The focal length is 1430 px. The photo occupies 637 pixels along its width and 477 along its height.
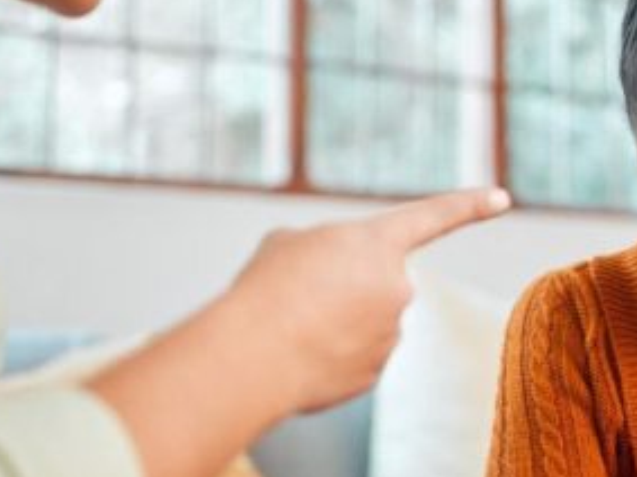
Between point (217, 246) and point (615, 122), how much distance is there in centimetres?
159

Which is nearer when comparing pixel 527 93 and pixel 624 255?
pixel 624 255

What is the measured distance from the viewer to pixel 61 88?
3.75m

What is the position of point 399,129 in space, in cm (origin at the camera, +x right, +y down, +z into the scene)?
(24, -32, 423)

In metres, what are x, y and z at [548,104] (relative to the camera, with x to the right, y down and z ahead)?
(0.73, -0.43, 4.53)

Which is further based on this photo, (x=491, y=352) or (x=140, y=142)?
(x=140, y=142)

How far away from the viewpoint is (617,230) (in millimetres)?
4478

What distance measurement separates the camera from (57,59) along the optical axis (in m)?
3.75

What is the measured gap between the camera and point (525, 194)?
4.45m

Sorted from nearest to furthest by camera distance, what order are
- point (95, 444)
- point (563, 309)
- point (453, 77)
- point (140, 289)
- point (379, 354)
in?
point (95, 444)
point (379, 354)
point (563, 309)
point (140, 289)
point (453, 77)

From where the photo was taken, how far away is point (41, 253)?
3469mm

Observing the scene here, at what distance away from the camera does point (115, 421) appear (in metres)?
0.54

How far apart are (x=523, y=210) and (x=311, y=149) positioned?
0.72m

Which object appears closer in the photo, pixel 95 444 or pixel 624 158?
pixel 95 444

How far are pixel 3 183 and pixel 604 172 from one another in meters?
2.03

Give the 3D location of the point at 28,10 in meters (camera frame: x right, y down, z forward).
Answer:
(-0.73, -0.58, 3.71)

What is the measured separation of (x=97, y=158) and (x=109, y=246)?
0.99ft

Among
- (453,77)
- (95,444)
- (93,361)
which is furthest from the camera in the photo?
(453,77)

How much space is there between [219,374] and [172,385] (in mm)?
21

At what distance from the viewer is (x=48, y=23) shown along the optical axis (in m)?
3.75

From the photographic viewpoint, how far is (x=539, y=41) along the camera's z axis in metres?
4.55

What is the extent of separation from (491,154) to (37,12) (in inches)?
56.8

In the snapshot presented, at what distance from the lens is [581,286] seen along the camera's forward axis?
1220mm
